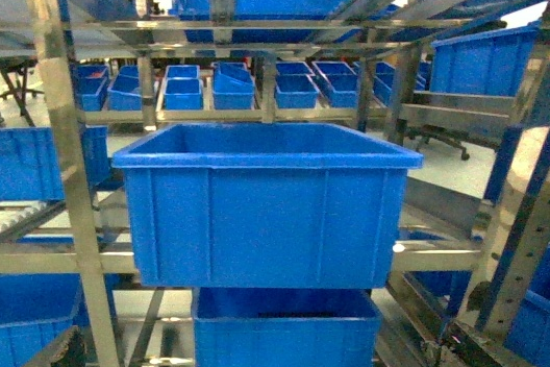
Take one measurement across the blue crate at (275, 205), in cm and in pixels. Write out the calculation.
Real size ≈ 32.3 cm
Opposite edges: (128, 203), (400, 207)
Size in pixels = √((400 − 128)² + (207 − 203)²) = 272 px
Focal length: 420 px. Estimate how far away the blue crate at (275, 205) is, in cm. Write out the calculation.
Depth = focal length × real size ÷ size in pixels = 420 × 32.3 ÷ 272 = 49.9 cm
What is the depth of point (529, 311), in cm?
87.5
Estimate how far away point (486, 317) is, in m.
0.81
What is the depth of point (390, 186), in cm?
48.6
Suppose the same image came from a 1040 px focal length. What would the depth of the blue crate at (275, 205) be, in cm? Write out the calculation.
Depth = focal length × real size ÷ size in pixels = 1040 × 32.3 ÷ 272 = 123.5 cm
